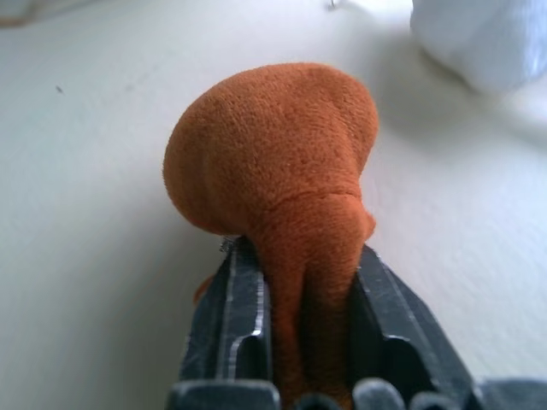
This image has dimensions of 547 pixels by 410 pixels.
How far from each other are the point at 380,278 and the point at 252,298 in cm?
2.6

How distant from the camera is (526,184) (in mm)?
122

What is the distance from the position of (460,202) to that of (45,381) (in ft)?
0.477

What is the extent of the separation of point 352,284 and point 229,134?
43 millimetres

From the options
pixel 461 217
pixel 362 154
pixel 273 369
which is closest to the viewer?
pixel 273 369

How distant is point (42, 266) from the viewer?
0.384 feet

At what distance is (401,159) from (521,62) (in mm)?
57

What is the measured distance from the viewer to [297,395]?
6.7cm

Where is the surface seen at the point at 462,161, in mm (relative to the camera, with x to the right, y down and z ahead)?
(73, -17, 127)

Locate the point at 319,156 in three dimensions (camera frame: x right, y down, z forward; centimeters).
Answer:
(1.1, -1.1, 7.6)

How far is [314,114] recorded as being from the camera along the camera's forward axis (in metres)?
0.081

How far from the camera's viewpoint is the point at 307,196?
0.071m

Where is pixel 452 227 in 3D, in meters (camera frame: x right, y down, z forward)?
(0.062, 0.008, 0.115)

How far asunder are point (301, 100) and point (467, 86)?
10.0 cm

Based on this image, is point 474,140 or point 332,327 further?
point 474,140

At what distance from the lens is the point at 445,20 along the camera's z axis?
133 mm

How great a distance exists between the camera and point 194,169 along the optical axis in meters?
0.083

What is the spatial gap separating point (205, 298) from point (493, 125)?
13.2cm

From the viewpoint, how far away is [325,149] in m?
0.077

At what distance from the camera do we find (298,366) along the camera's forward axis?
0.224 ft

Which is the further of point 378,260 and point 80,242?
point 80,242

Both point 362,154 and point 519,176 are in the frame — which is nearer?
point 362,154

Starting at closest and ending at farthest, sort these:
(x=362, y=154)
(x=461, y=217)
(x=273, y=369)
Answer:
(x=273, y=369) < (x=362, y=154) < (x=461, y=217)
